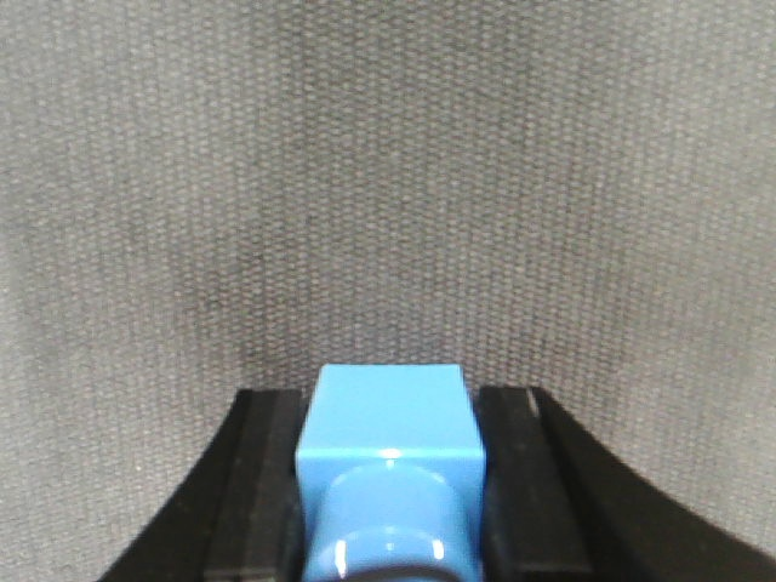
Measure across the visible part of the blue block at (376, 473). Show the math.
Actual span ≈ 2.8 cm
Edge pixels: (297, 473), (484, 473)
Span in the image = 484 − 297 = 187 px
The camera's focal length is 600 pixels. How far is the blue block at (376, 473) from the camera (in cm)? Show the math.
Distance = focal length × actual span ÷ span in the image = 600 × 2.8 ÷ 187 = 9.0 cm
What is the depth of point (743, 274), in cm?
12.3
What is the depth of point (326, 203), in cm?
11.9
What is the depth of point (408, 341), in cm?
12.7
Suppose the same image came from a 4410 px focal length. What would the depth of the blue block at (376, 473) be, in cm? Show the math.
Distance = focal length × actual span ÷ span in the image = 4410 × 2.8 ÷ 187 = 66.0 cm
